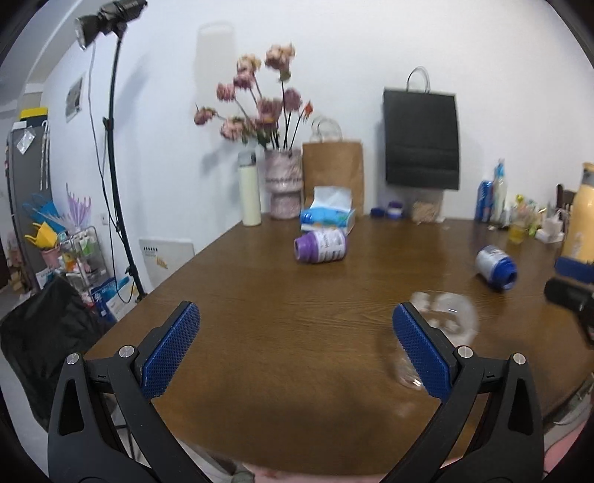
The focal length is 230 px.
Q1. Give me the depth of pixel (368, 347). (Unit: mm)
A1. ~242 millimetres

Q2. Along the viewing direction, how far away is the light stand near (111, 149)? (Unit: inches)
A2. ~22.3 inches

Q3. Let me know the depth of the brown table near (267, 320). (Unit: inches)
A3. ~11.9 inches

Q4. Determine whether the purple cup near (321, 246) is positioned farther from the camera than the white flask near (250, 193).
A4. no

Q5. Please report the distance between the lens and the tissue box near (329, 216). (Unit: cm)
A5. ~60.4 centimetres

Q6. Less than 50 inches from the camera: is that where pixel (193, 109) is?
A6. yes

